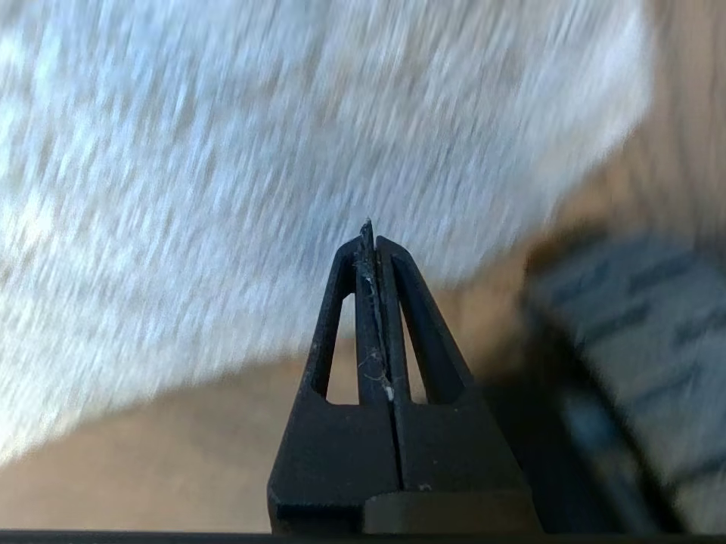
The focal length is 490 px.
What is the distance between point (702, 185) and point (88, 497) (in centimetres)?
41.0

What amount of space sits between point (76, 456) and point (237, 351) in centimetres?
12.9

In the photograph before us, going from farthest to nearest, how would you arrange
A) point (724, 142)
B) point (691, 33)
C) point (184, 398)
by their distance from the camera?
point (184, 398) → point (724, 142) → point (691, 33)

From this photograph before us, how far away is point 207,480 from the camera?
0.347 metres

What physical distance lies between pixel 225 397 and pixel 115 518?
0.179 m

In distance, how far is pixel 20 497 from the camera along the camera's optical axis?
293 millimetres

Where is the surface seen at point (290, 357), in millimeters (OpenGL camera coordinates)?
(-39, -46, -261)

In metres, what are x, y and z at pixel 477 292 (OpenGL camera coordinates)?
(0.058, -0.011, -0.257)

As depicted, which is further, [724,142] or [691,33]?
[724,142]

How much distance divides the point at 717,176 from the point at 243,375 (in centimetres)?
25.8

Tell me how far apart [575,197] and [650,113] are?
4.4 centimetres

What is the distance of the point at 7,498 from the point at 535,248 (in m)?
0.347

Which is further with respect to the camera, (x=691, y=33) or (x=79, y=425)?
(x=79, y=425)

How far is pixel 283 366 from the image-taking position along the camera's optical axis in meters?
0.266

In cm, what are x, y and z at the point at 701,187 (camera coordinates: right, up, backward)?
(16.7, 4.2, -25.4)

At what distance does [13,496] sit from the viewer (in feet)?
0.948

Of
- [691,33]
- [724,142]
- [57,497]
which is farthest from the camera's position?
[57,497]

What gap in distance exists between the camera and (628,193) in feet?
0.795

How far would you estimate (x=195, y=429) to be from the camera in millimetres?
291

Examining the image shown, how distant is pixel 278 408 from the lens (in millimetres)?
296

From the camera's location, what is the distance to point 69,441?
263 millimetres

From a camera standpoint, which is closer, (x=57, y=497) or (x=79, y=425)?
(x=79, y=425)

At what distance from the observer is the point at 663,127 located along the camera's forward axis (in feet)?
0.708
